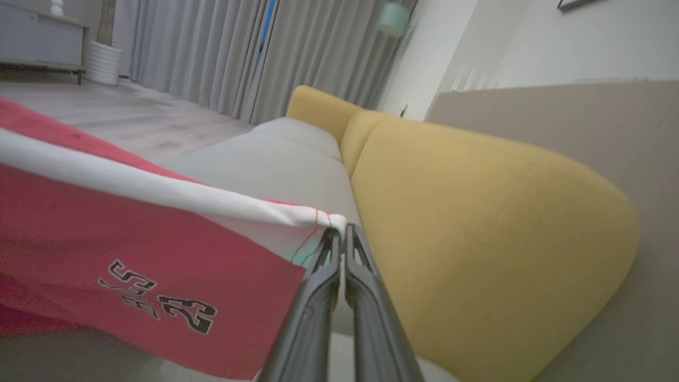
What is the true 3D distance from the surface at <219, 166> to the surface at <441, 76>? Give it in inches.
Roughly 55.8 in
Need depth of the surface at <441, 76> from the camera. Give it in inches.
Roughly 60.2 in
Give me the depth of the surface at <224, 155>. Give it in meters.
Roughly 0.773 m
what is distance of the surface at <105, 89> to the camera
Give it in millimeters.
Roughly 2313 mm
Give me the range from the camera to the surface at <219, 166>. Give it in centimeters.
Roughly 68.4 cm
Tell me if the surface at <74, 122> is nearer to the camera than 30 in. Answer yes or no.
No
